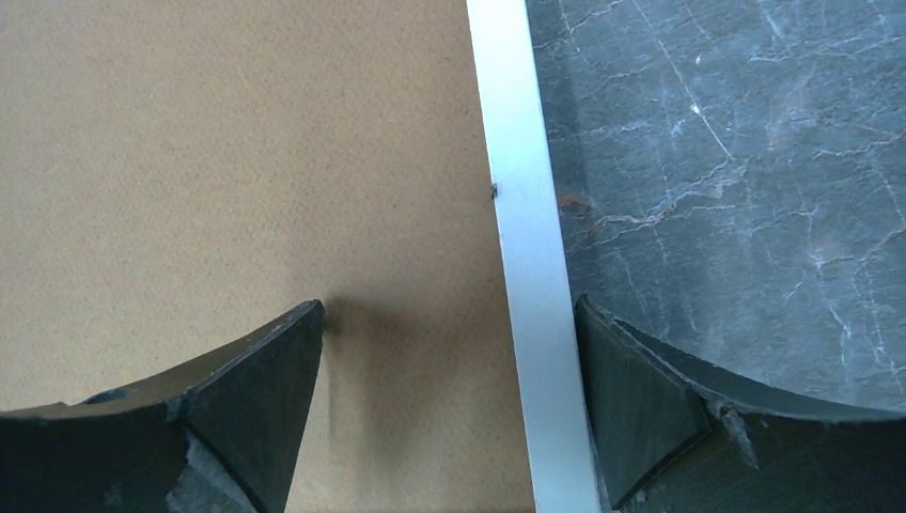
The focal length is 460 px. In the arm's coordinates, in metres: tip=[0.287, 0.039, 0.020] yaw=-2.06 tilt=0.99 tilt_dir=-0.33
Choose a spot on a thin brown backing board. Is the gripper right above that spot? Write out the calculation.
Thin brown backing board: pixel (244, 175)
Going straight down, the gripper lands at: (446, 310)
Gap right in the picture ~ -0.071 m
Gap up in the picture ~ 0.047 m
Picture right, in the arm's axes = (cos(yaw), sin(yaw)) = (cos(-2.06), sin(-2.06)) = (-0.470, -0.883)
Picture up, in the arm's axes = (-sin(yaw), cos(yaw)) = (0.883, -0.470)
Move = gap right * picture right + gap up * picture up = -0.071 * (-0.470, -0.883) + 0.047 * (0.883, -0.470) = (0.075, 0.041) m
New position = tip + move = (0.287, 0.039) + (0.075, 0.041) = (0.362, 0.080) m
Length of the move = sqrt(0.075**2 + 0.041**2) = 0.085 m
Lined up (within 0.02 m)? 0.085 >= 0.02, so no
